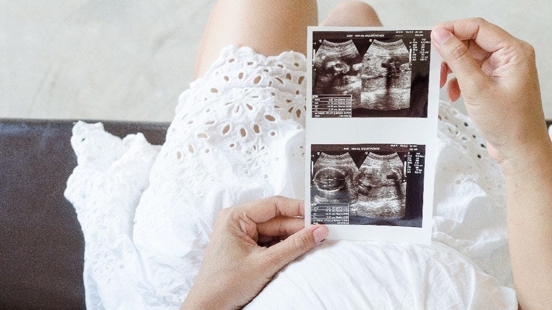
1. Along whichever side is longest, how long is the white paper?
7.2 in
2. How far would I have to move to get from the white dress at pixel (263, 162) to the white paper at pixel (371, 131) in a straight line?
6.5 in
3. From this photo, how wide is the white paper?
4.4 in
